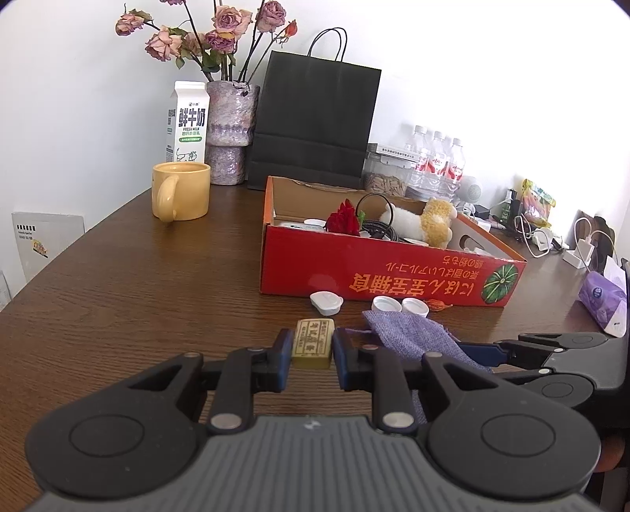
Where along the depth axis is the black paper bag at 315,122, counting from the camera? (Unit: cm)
59.2 centimeters
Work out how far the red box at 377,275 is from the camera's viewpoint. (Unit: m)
0.282 meters
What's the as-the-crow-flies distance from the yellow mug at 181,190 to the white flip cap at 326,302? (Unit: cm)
27.4 centimeters
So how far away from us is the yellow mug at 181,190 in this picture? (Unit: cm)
38.6 centimeters
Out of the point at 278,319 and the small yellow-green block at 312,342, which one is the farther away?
the point at 278,319
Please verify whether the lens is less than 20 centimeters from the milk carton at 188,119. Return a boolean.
false
